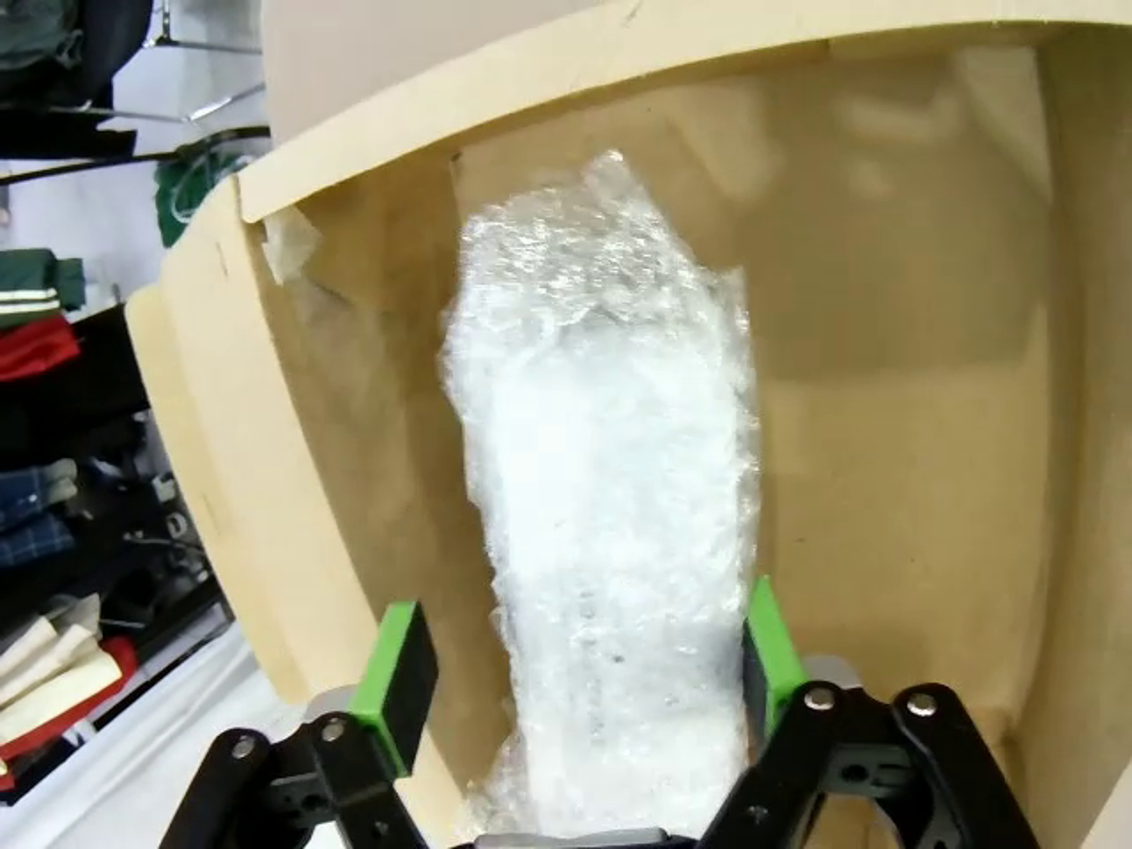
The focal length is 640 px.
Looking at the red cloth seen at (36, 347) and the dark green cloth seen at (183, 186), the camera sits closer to the red cloth.
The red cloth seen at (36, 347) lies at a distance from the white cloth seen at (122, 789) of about 0.986 meters.
